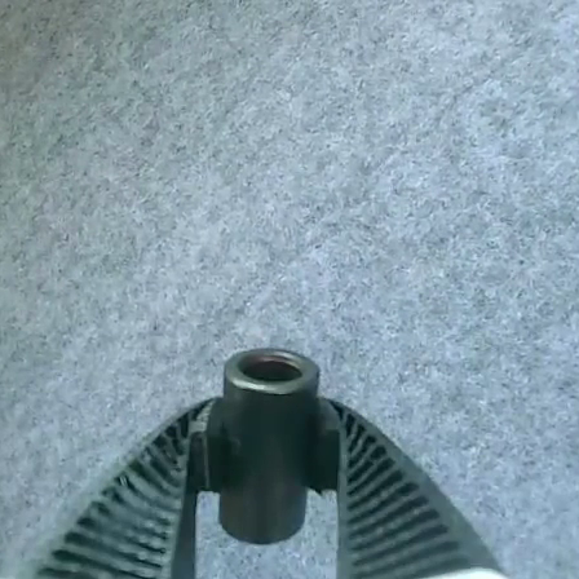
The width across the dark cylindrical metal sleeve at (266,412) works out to 0.6 in.
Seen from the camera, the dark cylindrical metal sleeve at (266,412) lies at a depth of 4.3 in.
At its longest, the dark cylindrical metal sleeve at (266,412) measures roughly 1.5 in.
